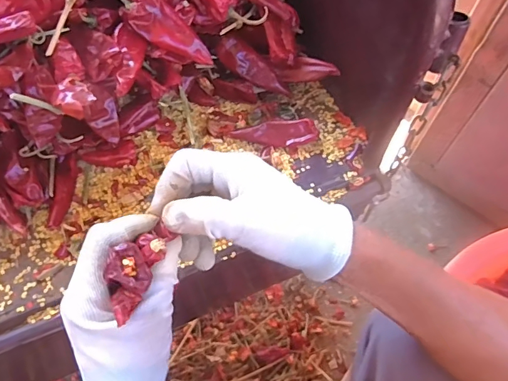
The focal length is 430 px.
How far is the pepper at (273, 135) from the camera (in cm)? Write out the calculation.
Opposite edges: (229, 135), (318, 129)
True span: about 9.0 cm
Span in pixels = sqrt((318 - 229)^2 + (135 - 129)^2) = 89 px
Depth = focal length * true span / span in pixels = 430 * 9.0 / 89 = 43.5 cm
